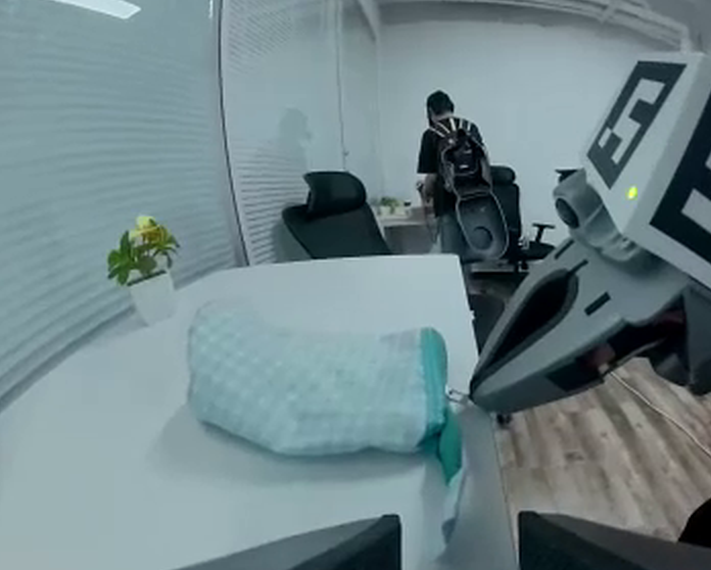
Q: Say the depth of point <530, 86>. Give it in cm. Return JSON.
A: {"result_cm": 246.0}
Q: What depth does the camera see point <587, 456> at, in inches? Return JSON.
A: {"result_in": 31.7}
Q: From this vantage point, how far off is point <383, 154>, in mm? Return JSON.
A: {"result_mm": 2856}
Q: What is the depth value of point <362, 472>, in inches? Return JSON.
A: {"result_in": 5.7}
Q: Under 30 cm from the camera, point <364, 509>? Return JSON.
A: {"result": true}
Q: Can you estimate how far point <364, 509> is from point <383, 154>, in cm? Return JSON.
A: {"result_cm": 302.8}
